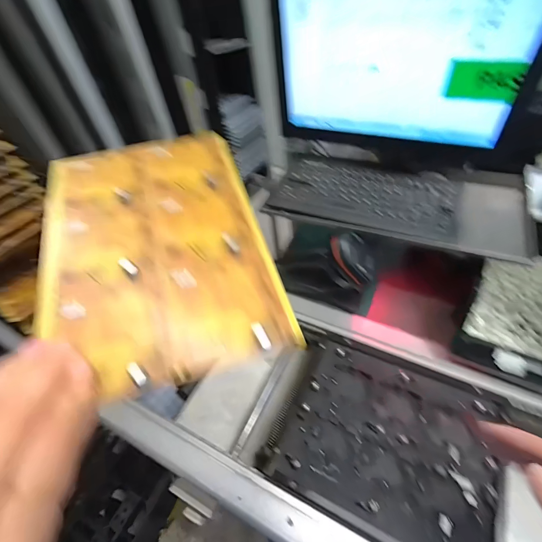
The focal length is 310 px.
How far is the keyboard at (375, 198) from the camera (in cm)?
52.8
